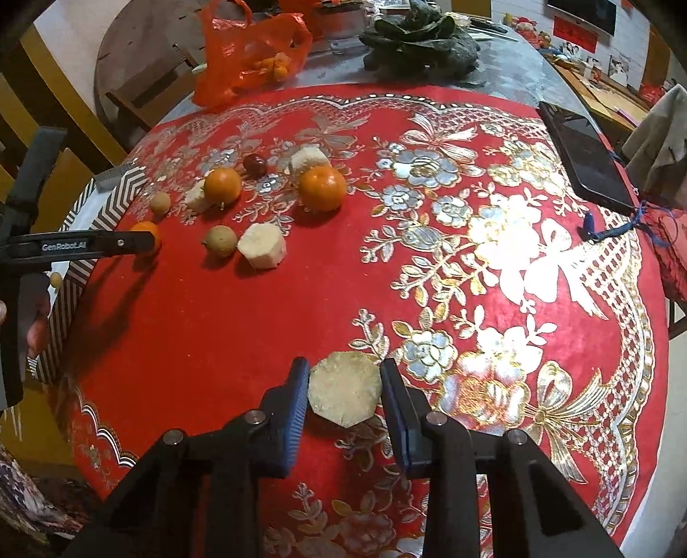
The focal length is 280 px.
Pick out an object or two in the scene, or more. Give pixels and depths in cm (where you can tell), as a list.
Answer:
- pale peeled chunk (345,394): 10.8 cm
- orange bag (250,54)

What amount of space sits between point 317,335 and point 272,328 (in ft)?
0.10

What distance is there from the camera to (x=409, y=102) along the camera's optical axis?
0.25 meters

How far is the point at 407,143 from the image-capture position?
0.21 metres

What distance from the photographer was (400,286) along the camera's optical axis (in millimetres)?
156

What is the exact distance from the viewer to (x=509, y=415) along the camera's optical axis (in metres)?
0.11

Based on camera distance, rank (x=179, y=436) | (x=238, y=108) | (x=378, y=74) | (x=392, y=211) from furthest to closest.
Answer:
(x=238, y=108) → (x=378, y=74) → (x=392, y=211) → (x=179, y=436)

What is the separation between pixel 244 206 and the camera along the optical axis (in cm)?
21.5

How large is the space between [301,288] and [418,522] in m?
0.15

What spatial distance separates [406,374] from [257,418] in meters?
0.09

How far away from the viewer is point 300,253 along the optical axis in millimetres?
181

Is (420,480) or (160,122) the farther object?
(160,122)

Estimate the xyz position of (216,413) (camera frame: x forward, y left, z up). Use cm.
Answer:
(14.1, 7.8, -8.2)

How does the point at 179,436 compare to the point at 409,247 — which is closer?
the point at 179,436

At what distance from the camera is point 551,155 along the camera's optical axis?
183 millimetres

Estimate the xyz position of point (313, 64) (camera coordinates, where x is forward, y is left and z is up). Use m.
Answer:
(0.392, 0.055, 0.402)

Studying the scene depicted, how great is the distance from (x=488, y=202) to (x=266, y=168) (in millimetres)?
187

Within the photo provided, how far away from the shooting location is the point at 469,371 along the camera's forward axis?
126 millimetres
